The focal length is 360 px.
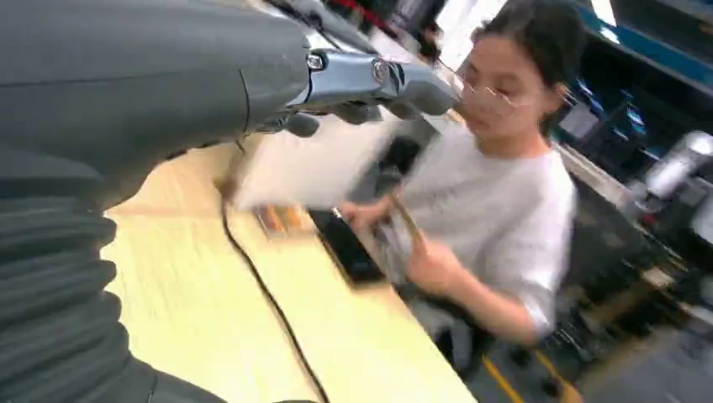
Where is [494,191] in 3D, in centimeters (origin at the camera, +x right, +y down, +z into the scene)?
(24.4, -2.2, 66.5)

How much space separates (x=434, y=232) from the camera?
0.735 metres

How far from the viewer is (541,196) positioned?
0.624 meters

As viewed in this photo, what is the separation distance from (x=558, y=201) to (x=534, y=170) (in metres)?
0.067

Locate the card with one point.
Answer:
(404, 220)

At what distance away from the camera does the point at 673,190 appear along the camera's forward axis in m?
1.422

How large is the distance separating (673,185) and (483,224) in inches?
49.70

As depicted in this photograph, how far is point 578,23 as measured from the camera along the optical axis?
1.705 feet

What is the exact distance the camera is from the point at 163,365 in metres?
0.299

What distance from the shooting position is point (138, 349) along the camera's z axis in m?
0.298

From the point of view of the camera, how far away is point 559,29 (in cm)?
51.4

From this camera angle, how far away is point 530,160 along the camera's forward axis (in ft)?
2.116

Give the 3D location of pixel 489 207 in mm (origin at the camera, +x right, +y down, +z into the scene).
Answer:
(236, 8, 667)
